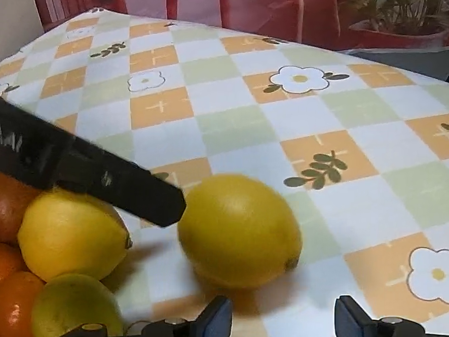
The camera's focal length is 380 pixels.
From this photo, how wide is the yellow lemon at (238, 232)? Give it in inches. Approximately 1.9 in.
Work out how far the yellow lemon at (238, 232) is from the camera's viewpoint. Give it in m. Approximately 0.147 m.
